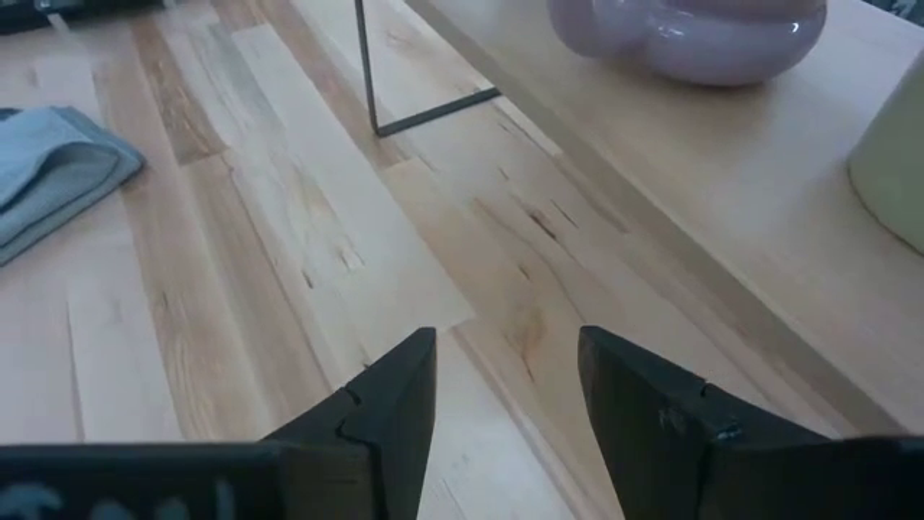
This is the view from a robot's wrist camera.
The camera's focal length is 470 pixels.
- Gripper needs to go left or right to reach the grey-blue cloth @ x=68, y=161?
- Left.
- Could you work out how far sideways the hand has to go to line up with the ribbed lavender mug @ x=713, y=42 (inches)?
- 3.2 inches to the right.
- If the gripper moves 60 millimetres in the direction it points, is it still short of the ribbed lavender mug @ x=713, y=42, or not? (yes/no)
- Yes.
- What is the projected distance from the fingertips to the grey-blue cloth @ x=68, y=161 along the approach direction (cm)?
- 24.1 centimetres.
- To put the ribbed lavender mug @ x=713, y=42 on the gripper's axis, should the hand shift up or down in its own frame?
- Up.
